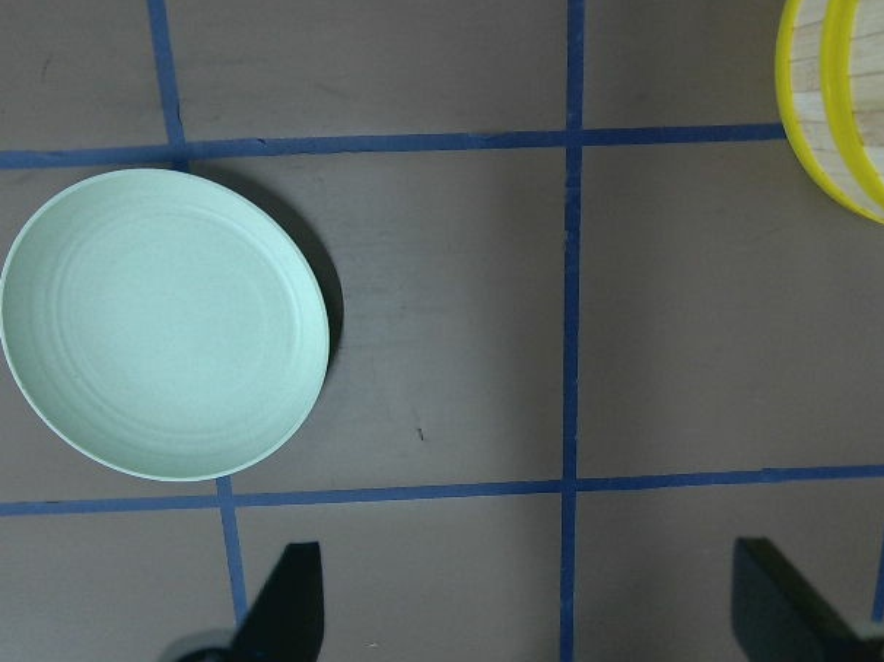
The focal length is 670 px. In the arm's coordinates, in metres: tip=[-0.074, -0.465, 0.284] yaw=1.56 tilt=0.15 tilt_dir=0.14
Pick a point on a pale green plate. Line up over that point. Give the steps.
Pale green plate: at (164, 318)
Where the gripper would land: (478, 290)
Error right in the picture ≈ -0.202 m
Error up in the picture ≈ -0.013 m
Picture right, in the arm's axes = (cos(yaw), sin(yaw)) = (cos(1.56), sin(1.56)) = (0.011, 1.000)
Picture up, in the arm's axes = (-sin(yaw), cos(yaw)) = (-1.000, 0.011)
Move = error right × picture right + error up × picture up = -0.202 × (0.011, 1.000) + (-0.013) × (-1.000, 0.011) = (0.011, -0.202) m
Target = tip + move = (-0.074, -0.465) + (0.011, -0.202) = (-0.063, -0.667) m
Length of the move = √(0.011² + (-0.202)²) = 0.202 m
Lined up already (within 0.02 m)? 0.202 ≥ 0.02, so no
